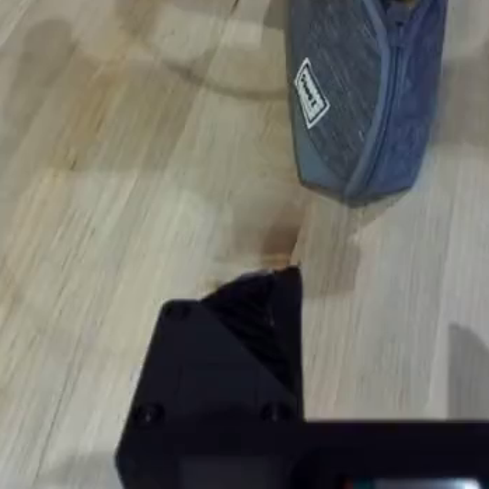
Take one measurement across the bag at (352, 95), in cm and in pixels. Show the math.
Actual span ≈ 9.0 cm
Edges: (289, 95), (437, 95)
Apparent span = 437 − 289 = 148 px
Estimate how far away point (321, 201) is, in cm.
32.1
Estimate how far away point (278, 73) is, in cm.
35.9
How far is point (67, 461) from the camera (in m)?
0.25
